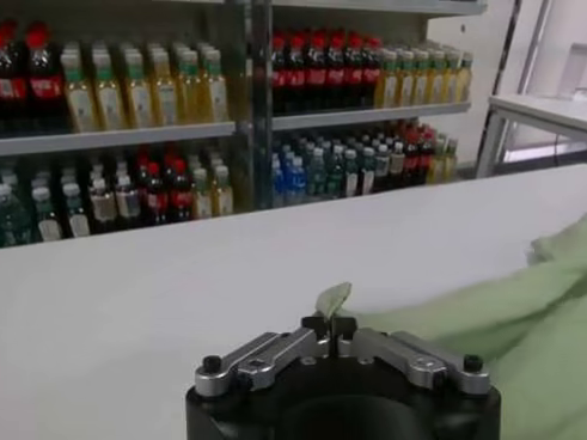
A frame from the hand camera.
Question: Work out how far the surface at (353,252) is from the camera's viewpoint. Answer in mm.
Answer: 476 mm

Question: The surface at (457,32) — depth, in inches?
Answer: 63.6 in

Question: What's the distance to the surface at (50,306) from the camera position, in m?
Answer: 0.378 m

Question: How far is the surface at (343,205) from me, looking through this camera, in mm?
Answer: 586 mm

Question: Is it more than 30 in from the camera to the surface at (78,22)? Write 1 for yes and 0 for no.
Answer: 1

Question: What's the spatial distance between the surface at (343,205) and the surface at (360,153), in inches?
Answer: 37.6 in

